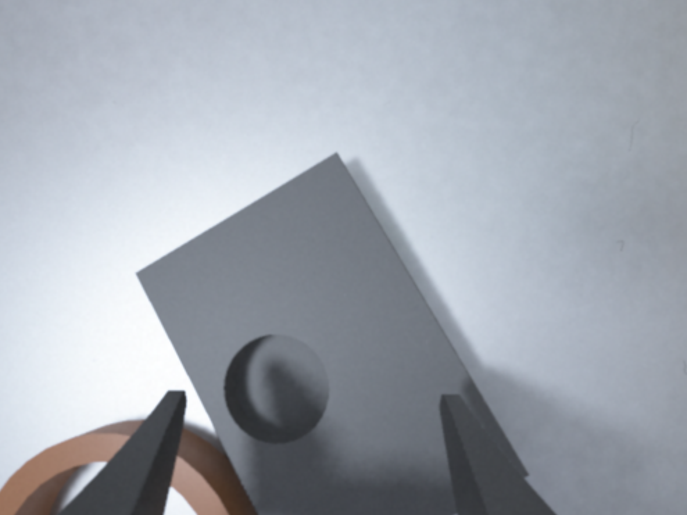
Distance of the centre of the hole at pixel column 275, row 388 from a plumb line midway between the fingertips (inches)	0.7 in
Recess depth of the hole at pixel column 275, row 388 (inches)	0.6 in
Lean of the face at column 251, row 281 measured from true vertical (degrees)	90°
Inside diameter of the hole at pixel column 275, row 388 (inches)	1.4 in
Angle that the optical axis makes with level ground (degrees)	82°
